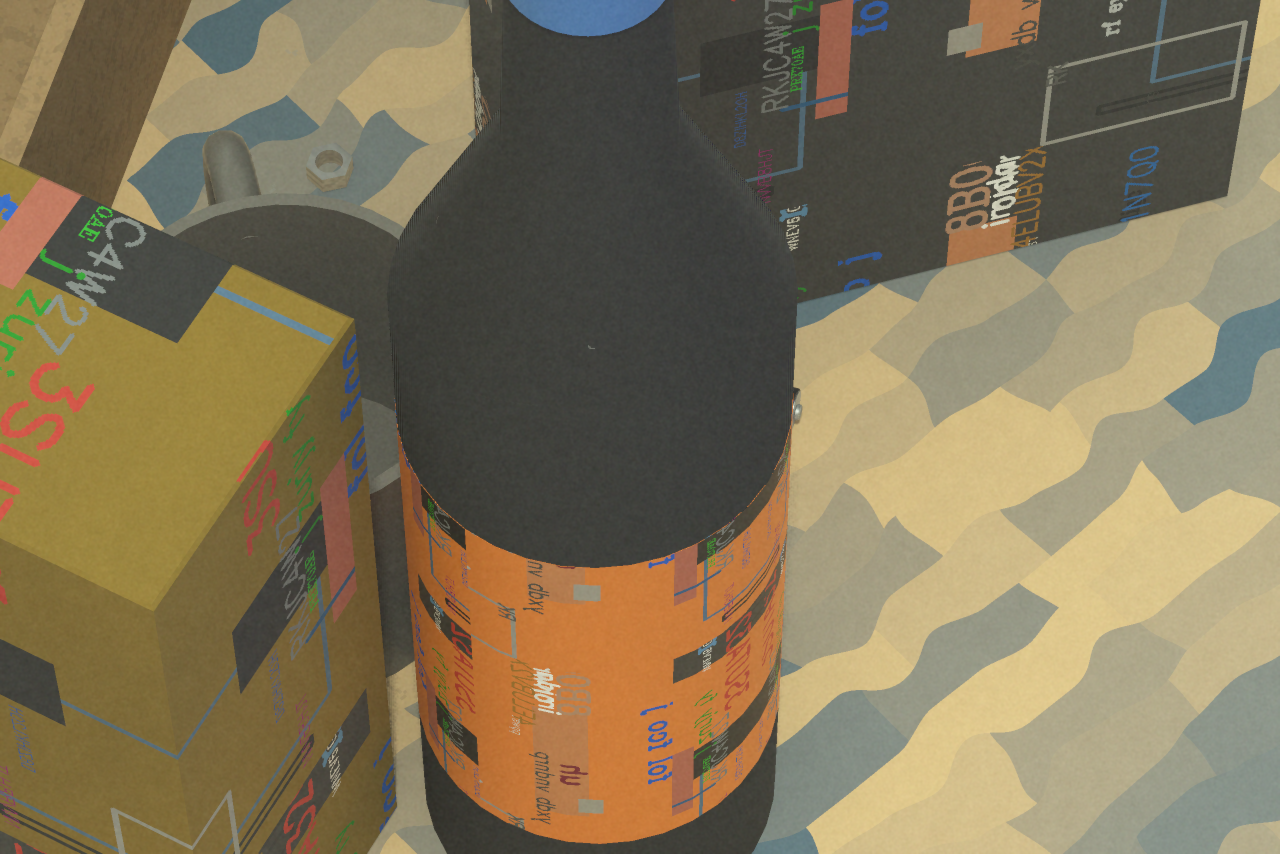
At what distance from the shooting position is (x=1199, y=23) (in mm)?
1097

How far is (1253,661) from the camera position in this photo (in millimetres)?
1094

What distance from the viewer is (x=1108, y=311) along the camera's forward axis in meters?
1.144

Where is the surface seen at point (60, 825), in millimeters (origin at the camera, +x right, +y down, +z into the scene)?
(-114, 78, 981)

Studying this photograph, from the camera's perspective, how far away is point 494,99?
111.4 cm

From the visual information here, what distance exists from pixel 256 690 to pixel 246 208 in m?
0.150

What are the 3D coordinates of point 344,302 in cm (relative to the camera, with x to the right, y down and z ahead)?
(-6.5, -2.7, 109.5)

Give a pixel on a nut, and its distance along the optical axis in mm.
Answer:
(329, 156), 1164 mm

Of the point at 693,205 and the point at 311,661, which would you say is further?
the point at 311,661

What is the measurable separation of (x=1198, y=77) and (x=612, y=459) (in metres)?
0.264

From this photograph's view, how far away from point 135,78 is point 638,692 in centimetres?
25.4

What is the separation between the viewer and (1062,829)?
1071 millimetres

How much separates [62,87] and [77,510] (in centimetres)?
22.4

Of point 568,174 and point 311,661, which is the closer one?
point 568,174

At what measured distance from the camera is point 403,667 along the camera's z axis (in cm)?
109.3

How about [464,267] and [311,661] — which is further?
[311,661]

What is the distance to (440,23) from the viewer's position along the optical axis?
1.188 meters

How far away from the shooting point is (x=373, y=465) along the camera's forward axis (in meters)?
1.116
